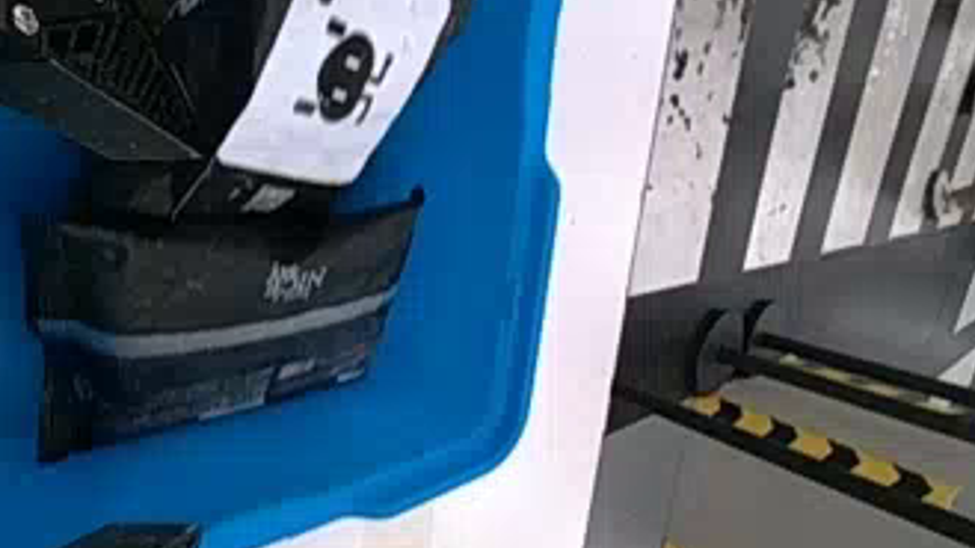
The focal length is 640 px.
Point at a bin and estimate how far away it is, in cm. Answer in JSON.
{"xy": [354, 451], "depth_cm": 24.1}
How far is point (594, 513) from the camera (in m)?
2.118
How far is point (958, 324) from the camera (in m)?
5.382
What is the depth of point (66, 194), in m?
0.199
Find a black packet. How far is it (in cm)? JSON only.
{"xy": [203, 321], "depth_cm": 19.7}
